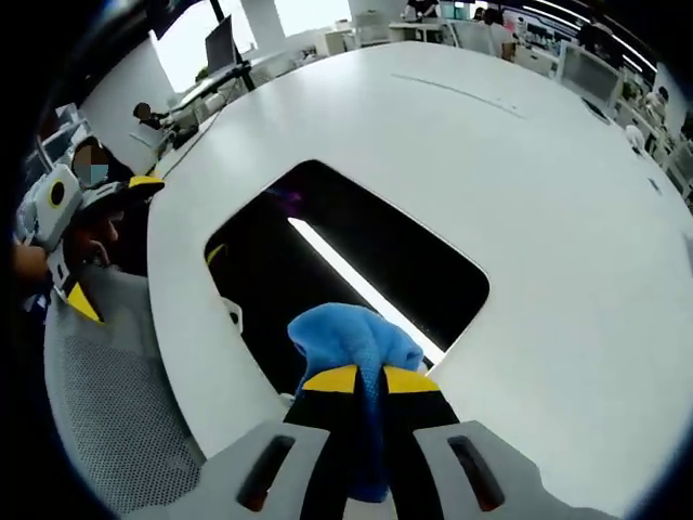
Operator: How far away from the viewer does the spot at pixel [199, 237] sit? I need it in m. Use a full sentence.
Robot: The spot at pixel [199, 237] lies at roughly 0.223 meters from the camera.
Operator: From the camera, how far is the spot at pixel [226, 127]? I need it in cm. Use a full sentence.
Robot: The distance between the lens and the spot at pixel [226, 127] is 39.2 centimeters.
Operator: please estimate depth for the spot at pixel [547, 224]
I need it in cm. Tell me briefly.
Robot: The depth of the spot at pixel [547, 224] is 15.7 centimeters.
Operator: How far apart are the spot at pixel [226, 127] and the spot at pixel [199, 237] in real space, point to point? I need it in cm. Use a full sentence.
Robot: As the crow flies, the spot at pixel [226, 127] to the spot at pixel [199, 237] is 35.2 centimeters.
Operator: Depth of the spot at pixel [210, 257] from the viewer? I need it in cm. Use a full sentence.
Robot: The camera is separated from the spot at pixel [210, 257] by 19.8 centimeters.
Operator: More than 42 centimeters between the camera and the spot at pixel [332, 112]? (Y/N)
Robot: N
